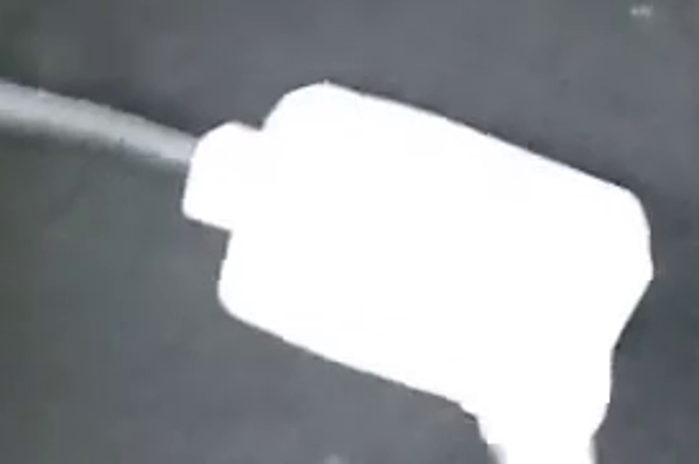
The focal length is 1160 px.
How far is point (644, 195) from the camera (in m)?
0.157
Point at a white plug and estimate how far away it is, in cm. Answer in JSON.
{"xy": [424, 261], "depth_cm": 15.4}
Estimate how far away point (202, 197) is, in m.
0.161
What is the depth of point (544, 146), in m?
0.155
